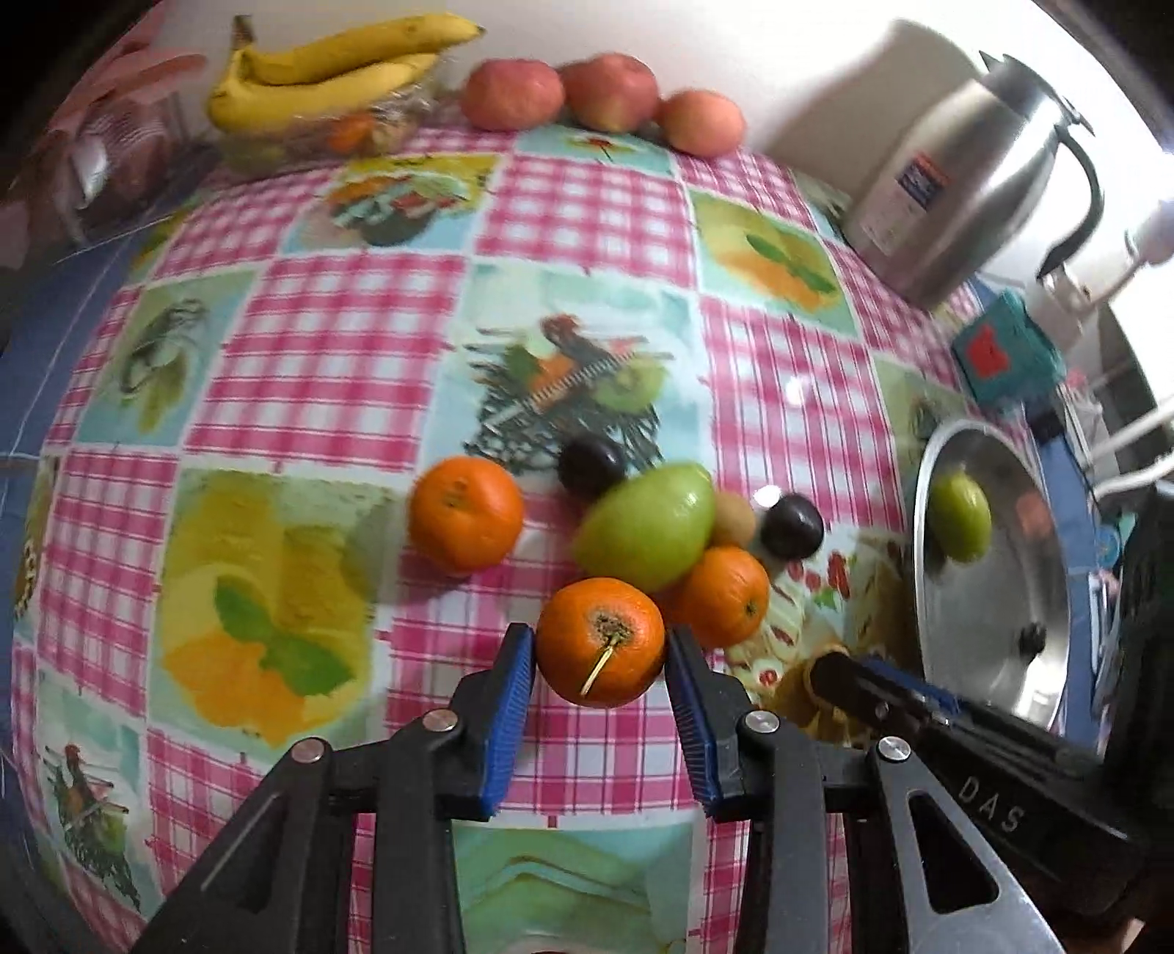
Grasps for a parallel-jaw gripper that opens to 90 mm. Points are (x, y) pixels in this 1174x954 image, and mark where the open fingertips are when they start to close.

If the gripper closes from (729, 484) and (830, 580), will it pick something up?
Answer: Yes

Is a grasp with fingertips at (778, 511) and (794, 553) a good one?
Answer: No

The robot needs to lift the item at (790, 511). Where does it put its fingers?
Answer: [[759, 481], [804, 587]]

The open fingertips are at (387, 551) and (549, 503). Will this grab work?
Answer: Yes

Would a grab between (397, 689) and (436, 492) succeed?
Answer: No

